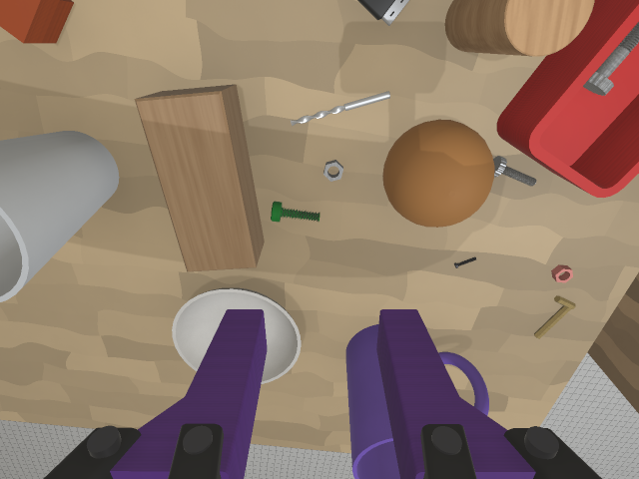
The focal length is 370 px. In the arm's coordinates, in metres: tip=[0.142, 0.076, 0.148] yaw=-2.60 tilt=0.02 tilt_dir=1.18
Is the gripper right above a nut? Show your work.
Nut: at (335, 176)
Spot straight below the gripper: (325, 148)
Gap right in the picture: about 0.008 m
Gap up in the picture: about -0.019 m
Picture right, in the arm's axes = (cos(yaw), sin(yaw)) = (cos(-2.60), sin(-2.60)) = (-0.857, -0.516)
Picture up, in the arm's axes = (-sin(yaw), cos(yaw)) = (0.516, -0.857)
Move = gap right * picture right + gap up * picture up = 0.008 * (-0.857, -0.516) + (-0.019) * (0.516, -0.857) = (-0.017, 0.012) m
Goal = tip + move = (0.142, 0.076) + (-0.017, 0.012) = (0.125, 0.088) m
Length of the move = sqrt((-0.017)^2 + 0.012^2) = 0.021 m
Lined up (within 0.02 m)? 0.021 >= 0.02, so no
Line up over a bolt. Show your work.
Bolt: at (289, 213)
Spot straight below the gripper: (325, 148)
Gap right in the picture: about -0.027 m
Gap up in the picture: about -0.045 m
Picture right, in the arm's axes = (cos(yaw), sin(yaw)) = (cos(-2.60), sin(-2.60)) = (-0.857, -0.516)
Picture up, in the arm's axes = (-sin(yaw), cos(yaw)) = (0.516, -0.857)
Move = gap right * picture right + gap up * picture up = -0.027 * (-0.857, -0.516) + (-0.045) * (0.516, -0.857) = (0.000, 0.052) m
Goal = tip + move = (0.142, 0.076) + (0.000, 0.052) = (0.142, 0.128) m
Length of the move = sqrt(0.000^2 + 0.052^2) = 0.052 m
Lined up before moving (within 0.02 m)? 0.052 >= 0.02, so no
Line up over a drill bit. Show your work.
Drill bit: at (344, 107)
Spot straight below the gripper: (325, 148)
Gap right in the picture: about 0.013 m
Gap up in the picture: about 0.029 m
Picture right, in the arm's axes = (cos(yaw), sin(yaw)) = (cos(-2.60), sin(-2.60)) = (-0.857, -0.516)
Picture up, in the arm's axes = (-sin(yaw), cos(yaw)) = (0.516, -0.857)
Move = gap right * picture right + gap up * picture up = 0.013 * (-0.857, -0.516) + 0.029 * (0.516, -0.857) = (0.004, -0.032) m
Goal = tip + move = (0.142, 0.076) + (0.004, -0.032) = (0.146, 0.044) m
Length of the move = sqrt(0.004^2 + (-0.032)^2) = 0.032 m
Lined up before moving (within 0.02 m)? 0.032 >= 0.02, so no
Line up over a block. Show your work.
Block: at (205, 175)
Spot straight below the gripper: (325, 148)
Gap right in the picture: about -0.074 m
Gap up in the picture: about -0.005 m
Picture right, in the arm's axes = (cos(yaw), sin(yaw)) = (cos(-2.60), sin(-2.60)) = (-0.857, -0.516)
Picture up, in the arm's axes = (-sin(yaw), cos(yaw)) = (0.516, -0.857)
Move = gap right * picture right + gap up * picture up = -0.074 * (-0.857, -0.516) + (-0.005) * (0.516, -0.857) = (0.061, 0.042) m
Goal = tip + move = (0.142, 0.076) + (0.061, 0.042) = (0.203, 0.118) m
Length of the move = sqrt(0.061^2 + 0.042^2) = 0.074 m
Lined up before moving (within 0.02 m)? 0.074 >= 0.02, so no
